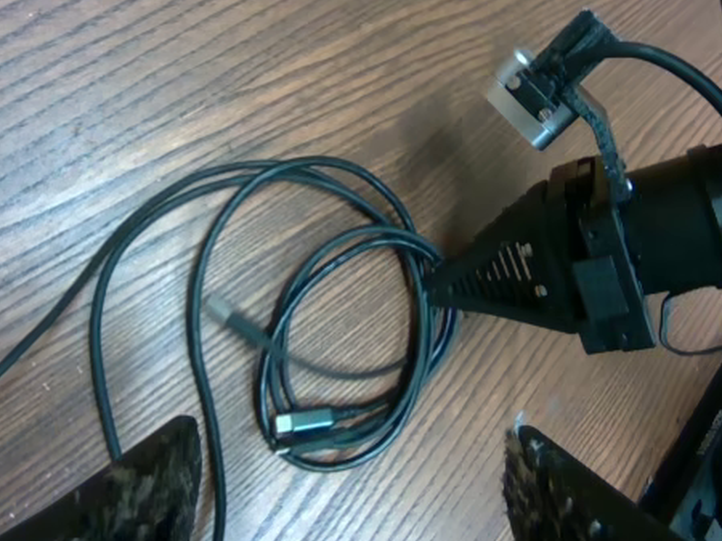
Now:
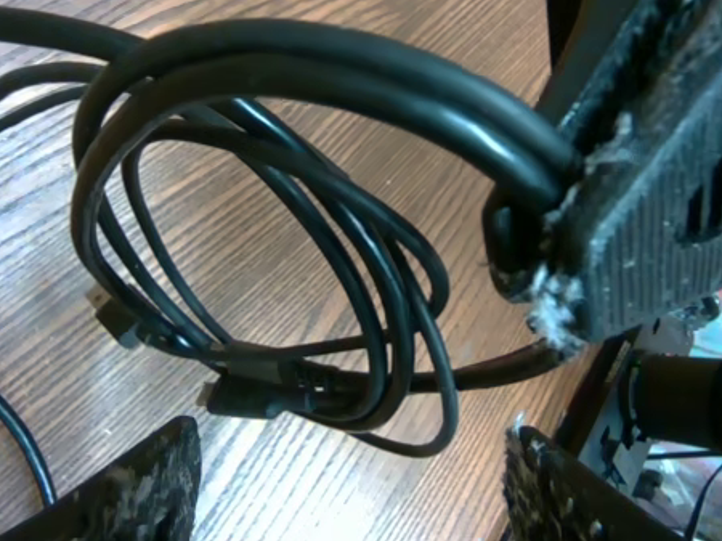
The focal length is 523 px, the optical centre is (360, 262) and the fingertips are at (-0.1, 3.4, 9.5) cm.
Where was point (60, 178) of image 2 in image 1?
[199, 216]
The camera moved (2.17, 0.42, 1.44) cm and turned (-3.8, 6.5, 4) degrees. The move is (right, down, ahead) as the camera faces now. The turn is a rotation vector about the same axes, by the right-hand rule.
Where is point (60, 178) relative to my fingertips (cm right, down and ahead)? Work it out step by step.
Match in image 1: (199, 216)
Lens distortion: small
Corrected for the turn = (199, 216) rotated by (3.8, -6.5, -4) degrees = (126, 192)
Parallax in x = 126 - 60 = 66 px
Pixels from centre = 126 - 360 = -234 px
Depth = (focal length * move right - pixels from centre * move ahead) / parallax = (523 * 2.17 - (-234) * 1.44) / 66 = (1134.91 - (-336.96)) / 66 = 1471.87 / 66 = 22.3 cm
Right of the camera = (x - centre x) * depth / focal length = (60 - 360) * 22.3 / 523 = -12.8 cm
Down from the camera = (y - centre y) * depth / focal length = (178 - 262) * 22.3 / 523 = -3.6 cm
Offset = (right, down, depth) - fingertips = (-12.8, -3.6, 22.3) - (-0.1, 3.4, 9.5) = (-12.7, -7.0, 12.8) cm
Between the fingers? no
